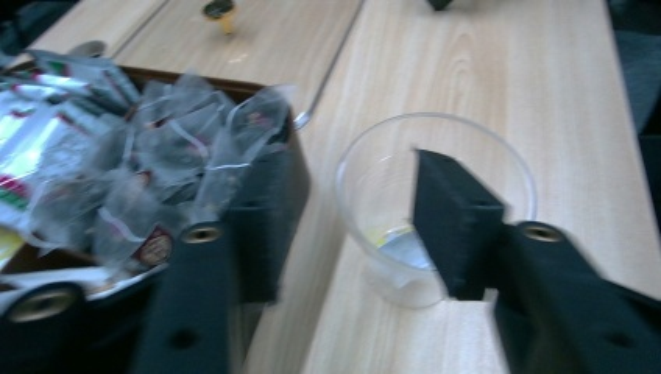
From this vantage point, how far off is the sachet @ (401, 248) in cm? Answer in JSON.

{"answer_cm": 20.8}

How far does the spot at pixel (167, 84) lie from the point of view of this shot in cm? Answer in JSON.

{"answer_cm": 22.6}

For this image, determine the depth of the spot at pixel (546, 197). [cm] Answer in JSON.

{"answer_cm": 21.8}

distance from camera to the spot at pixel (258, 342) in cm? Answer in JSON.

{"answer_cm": 19.2}

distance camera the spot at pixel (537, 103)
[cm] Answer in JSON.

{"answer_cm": 26.0}

